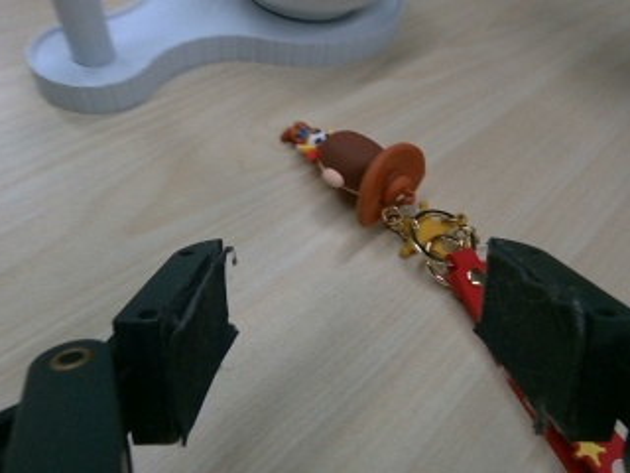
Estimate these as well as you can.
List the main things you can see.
Keychain figure, star charm, metal rings, red strap, gripper jaws, pale grey base, wood-grain surface

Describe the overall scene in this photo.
A keychain with a cartoon-like figure in a brown hat and a red strap lies on a light wood-grain surface. The dark jaws of a gripper reach in from the lower left and right. Part of a pale grey object with a curved base is visible at the top.

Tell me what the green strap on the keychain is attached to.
The strap is red, not green; it's attached to metal rings.

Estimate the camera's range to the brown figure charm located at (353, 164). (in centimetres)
It's 18 centimetres away.

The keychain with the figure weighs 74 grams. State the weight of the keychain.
74 grams

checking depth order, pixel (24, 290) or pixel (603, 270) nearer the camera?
Pixel (24, 290).

